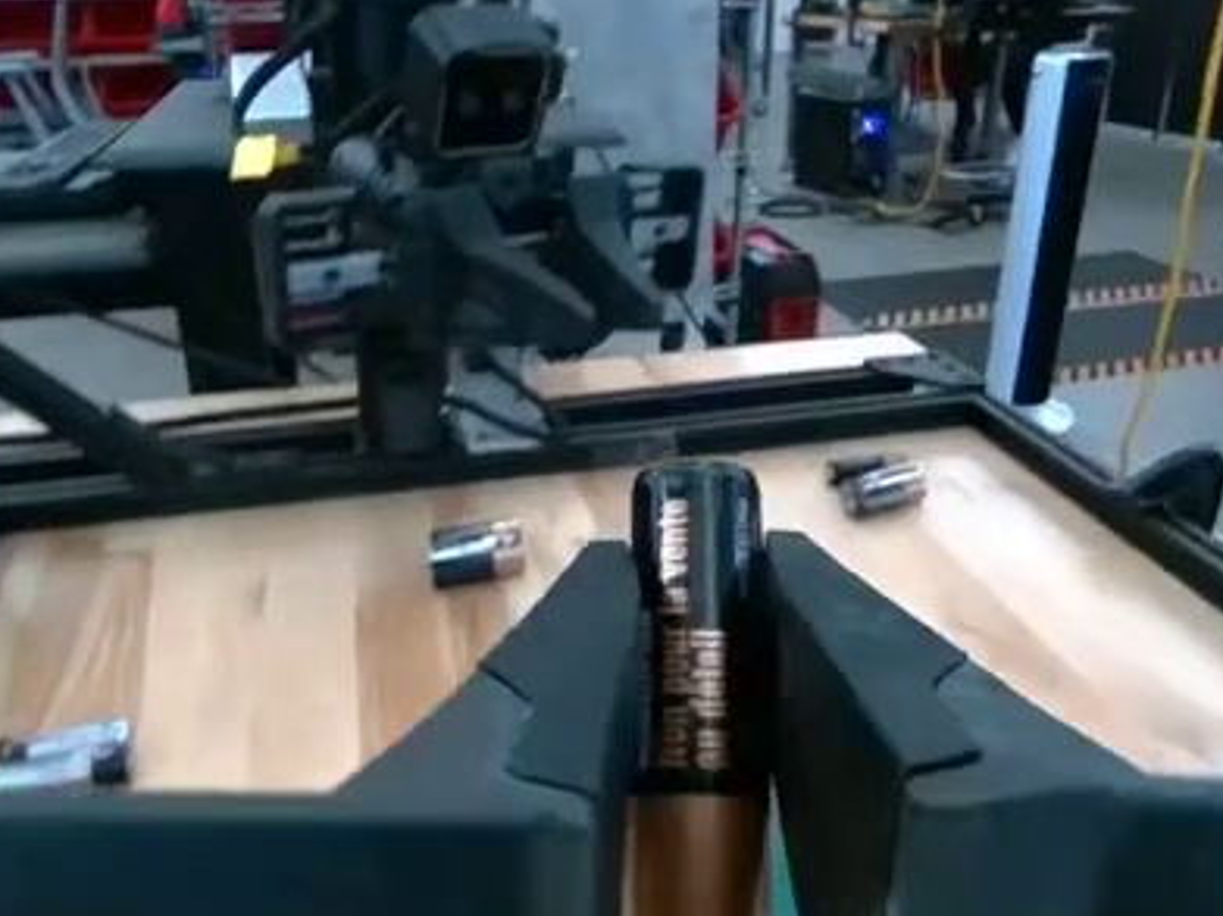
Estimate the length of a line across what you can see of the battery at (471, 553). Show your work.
Actual span ~ 4.9 cm
Edges: (429, 561), (524, 545)
Apparent span = sqrt((524 - 429)**2 + (561 - 545)**2) = 96 px
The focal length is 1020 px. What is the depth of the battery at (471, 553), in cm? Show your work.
Distance from the camera = focal length * actual span / apparent span = 1020 * 4.9 / 96 = 52.1 cm
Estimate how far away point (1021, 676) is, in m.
0.440
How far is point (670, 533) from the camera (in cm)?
10.3
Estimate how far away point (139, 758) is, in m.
0.402
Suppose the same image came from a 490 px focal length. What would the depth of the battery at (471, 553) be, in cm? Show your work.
Distance from the camera = focal length * actual span / apparent span = 490 * 4.9 / 96 = 25.0 cm
